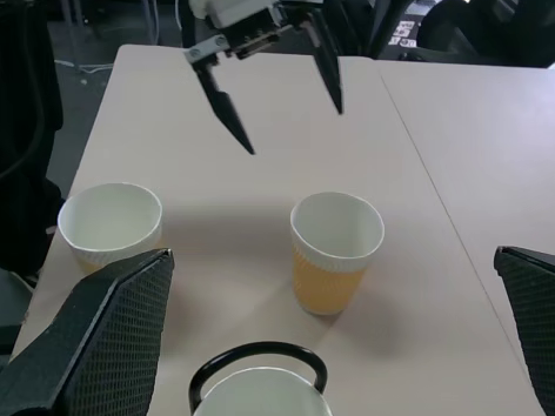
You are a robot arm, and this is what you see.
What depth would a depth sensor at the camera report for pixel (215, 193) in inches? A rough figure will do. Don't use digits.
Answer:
Nineteen inches.
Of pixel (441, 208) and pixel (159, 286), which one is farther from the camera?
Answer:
Pixel (441, 208).
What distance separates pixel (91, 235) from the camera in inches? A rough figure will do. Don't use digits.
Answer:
Fourteen inches.
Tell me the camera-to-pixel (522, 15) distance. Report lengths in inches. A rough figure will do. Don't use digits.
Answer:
Fifty-one inches.
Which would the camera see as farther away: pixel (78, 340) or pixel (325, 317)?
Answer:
Pixel (325, 317).
